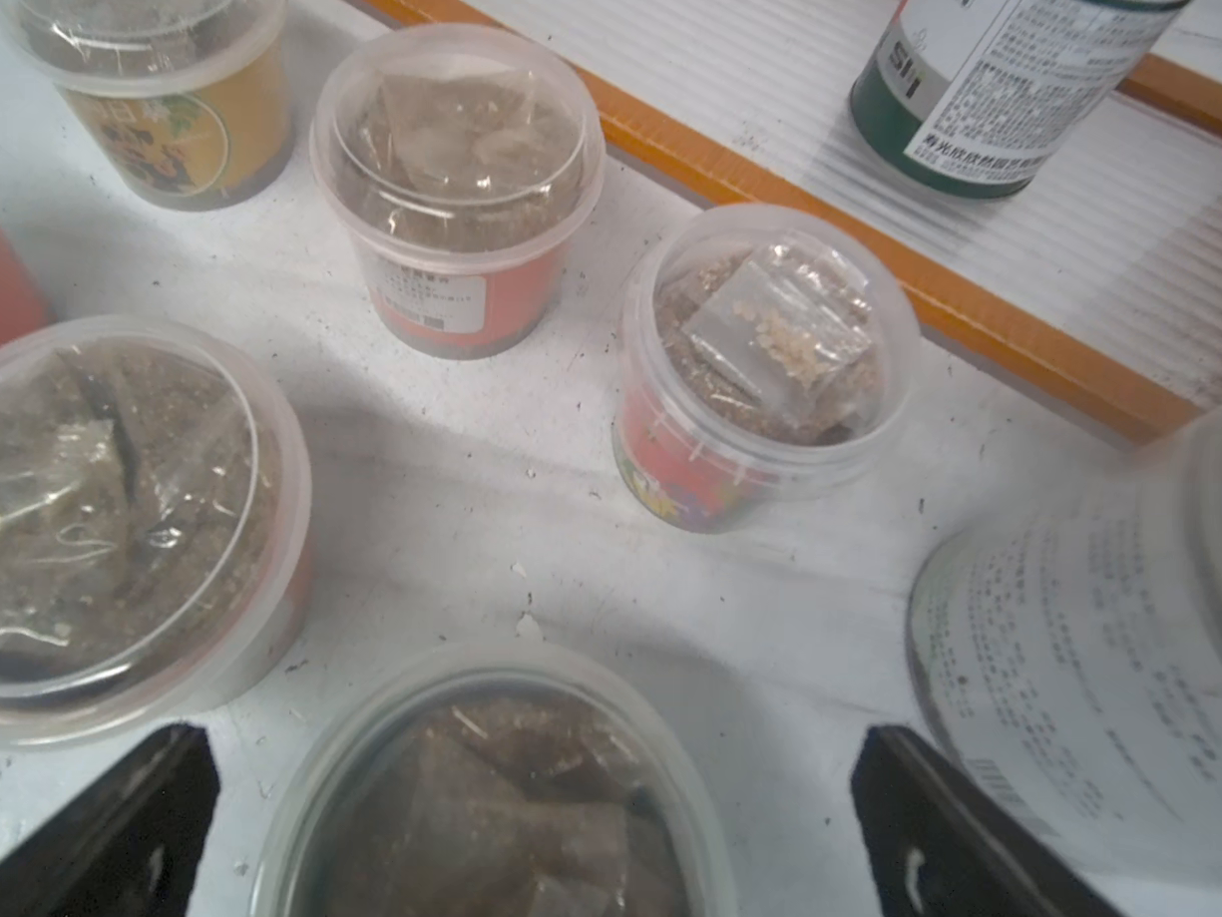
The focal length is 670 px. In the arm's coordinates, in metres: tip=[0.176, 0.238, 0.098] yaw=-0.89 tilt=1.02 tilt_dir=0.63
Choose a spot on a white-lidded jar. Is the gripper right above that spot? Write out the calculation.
White-lidded jar: pixel (1215, 647)
Going straight down, the gripper lands at: (528, 774)
Error right in the picture ≈ 0.113 m
Error up in the picture ≈ 0.018 m
Picture right, in the arm's axes = (cos(yaw), sin(yaw)) = (cos(-0.89), sin(-0.89)) = (0.629, -0.777)
Picture up, in the arm's axes = (-sin(yaw), cos(yaw)) = (0.777, 0.629)
Move = error right · picture right + error up · picture up = 0.113 · (0.629, -0.777) + 0.018 · (0.777, 0.629) = (0.085, -0.076) m
Goal = tip + move = (0.176, 0.238) + (0.085, -0.076) = (0.261, 0.162) m
Distance to move = √(0.085² + (-0.076)²) = 0.114 m
Lined up (within 0.02 m)? 0.114 ≥ 0.02, so no
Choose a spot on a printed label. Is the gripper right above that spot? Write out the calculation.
Printed label: pixel (444, 301)
Going straight down, the gripper lands at: (528, 774)
Error right in the picture ≈ -0.024 m
Error up in the picture ≈ 0.112 m
Picture right, in the arm's axes = (cos(yaw), sin(yaw)) = (cos(-0.89), sin(-0.89)) = (0.629, -0.777)
Picture up, in the arm's axes = (-sin(yaw), cos(yaw)) = (0.777, 0.629)
Move = error right · picture right + error up · picture up = -0.024 · (0.629, -0.777) + 0.112 · (0.777, 0.629) = (0.072, 0.089) m
Goal = tip + move = (0.176, 0.238) + (0.072, 0.089) = (0.248, 0.327) m
Distance to move = √(0.072² + 0.089²) = 0.114 m
Lined up (within 0.02 m)? 0.114 ≥ 0.02, so no
